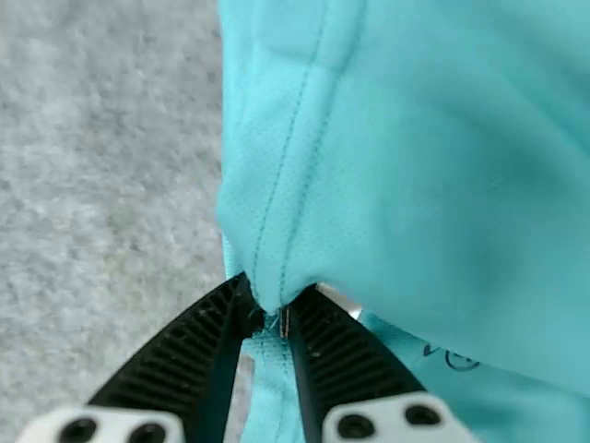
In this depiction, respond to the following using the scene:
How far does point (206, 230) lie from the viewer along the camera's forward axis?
4.36 inches

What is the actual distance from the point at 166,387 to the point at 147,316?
0.04 metres

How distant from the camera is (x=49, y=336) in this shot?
122 mm

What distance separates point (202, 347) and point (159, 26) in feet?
0.23

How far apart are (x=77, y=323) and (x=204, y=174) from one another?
0.06m

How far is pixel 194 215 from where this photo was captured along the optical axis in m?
0.11

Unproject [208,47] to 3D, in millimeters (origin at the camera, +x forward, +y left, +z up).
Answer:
(92, 17, 37)

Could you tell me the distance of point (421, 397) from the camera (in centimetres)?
7.9

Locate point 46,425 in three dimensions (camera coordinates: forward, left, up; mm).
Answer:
(72, 41, -36)

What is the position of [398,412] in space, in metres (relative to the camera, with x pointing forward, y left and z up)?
(0.075, -0.020, -0.035)

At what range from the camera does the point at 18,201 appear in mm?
108

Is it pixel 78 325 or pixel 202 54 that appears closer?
pixel 202 54

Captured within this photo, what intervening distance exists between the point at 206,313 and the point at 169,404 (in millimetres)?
28

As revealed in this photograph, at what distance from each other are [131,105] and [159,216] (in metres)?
0.03

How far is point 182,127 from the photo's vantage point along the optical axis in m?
0.10

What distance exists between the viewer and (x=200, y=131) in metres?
0.10

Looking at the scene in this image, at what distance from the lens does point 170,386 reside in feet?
0.28

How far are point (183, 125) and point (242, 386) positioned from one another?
3.17 inches

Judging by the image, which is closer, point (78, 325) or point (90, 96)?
point (90, 96)

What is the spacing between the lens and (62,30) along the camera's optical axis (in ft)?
0.30
